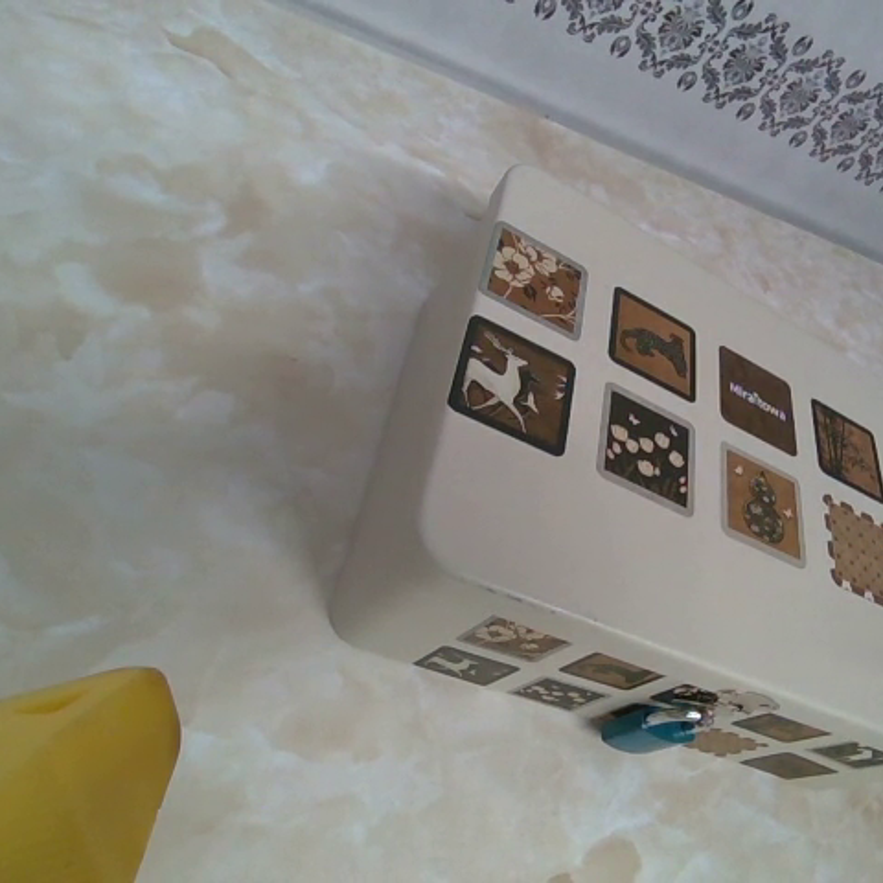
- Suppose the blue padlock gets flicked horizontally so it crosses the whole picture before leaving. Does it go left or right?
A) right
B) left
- B
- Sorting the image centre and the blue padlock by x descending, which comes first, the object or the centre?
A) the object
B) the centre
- A
